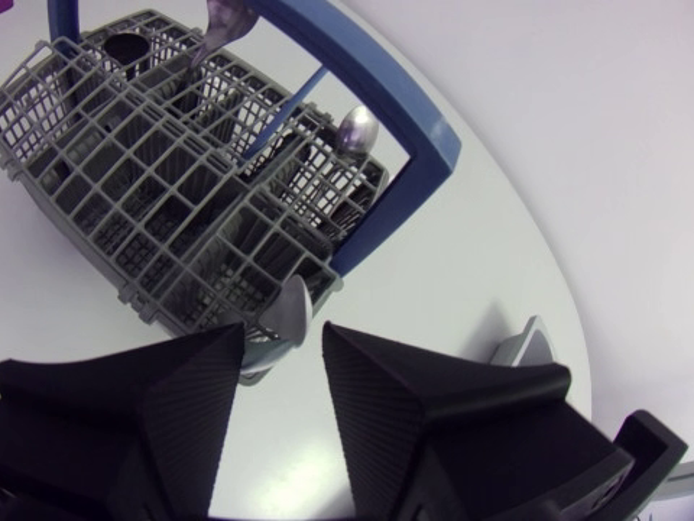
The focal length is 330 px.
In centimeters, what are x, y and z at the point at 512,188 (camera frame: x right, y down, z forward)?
(30.2, -12.1, 52.9)

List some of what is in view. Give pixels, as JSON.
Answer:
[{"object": "grey utensil handle", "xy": [288, 310]}]

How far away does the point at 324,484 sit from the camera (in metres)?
0.234

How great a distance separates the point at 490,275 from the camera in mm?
416

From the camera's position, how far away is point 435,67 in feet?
1.677

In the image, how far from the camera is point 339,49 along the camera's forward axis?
2.77 inches

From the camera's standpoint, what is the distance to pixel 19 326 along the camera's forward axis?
0.150 meters

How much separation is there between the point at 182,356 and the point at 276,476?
0.223 m

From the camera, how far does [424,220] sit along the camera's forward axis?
0.380m

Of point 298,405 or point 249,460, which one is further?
point 298,405

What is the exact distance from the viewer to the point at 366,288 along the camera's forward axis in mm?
311

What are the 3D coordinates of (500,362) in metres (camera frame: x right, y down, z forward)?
(0.181, 0.117, 0.338)

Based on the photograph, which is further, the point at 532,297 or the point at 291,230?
the point at 532,297

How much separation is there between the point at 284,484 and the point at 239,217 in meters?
0.215

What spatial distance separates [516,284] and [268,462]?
0.402m

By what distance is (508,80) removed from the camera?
0.444 metres

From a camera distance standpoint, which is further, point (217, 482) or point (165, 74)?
point (217, 482)

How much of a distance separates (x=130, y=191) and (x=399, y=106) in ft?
0.379
